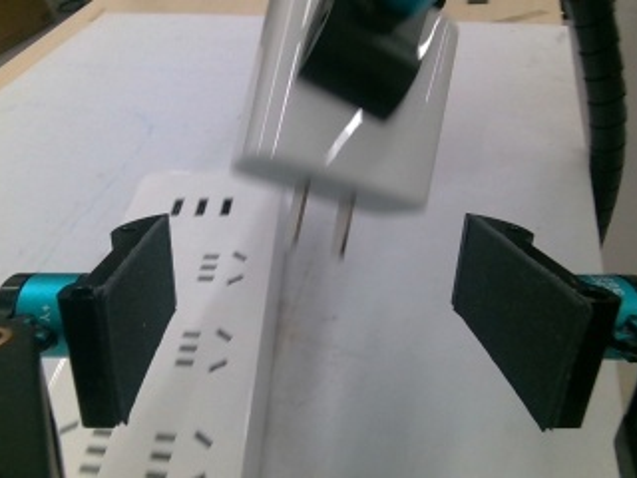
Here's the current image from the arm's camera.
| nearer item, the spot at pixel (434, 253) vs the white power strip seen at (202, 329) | the white power strip seen at (202, 329) |
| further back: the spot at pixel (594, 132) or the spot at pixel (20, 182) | the spot at pixel (20, 182) |
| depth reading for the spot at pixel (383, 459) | 17.5 centimeters |
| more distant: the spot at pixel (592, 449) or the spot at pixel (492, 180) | the spot at pixel (492, 180) |
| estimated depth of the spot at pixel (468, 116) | 32.0 centimeters |
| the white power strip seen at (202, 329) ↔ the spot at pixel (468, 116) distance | 24.4 centimeters |
